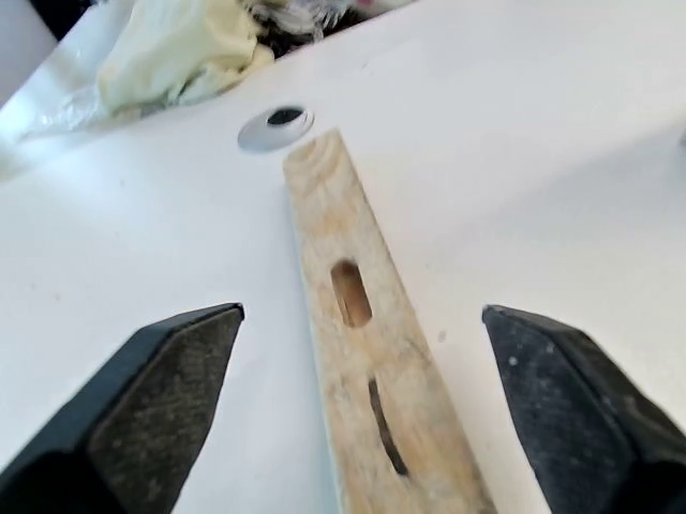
The real-world distance between the loose leg @ (322, 209) and the surface at (327, 26) is approximately 30.2 cm.
The loose leg @ (322, 209) sits 13.8 cm from the camera.
Looking through the camera, the surface at (227, 80) is about 29.6 cm away.
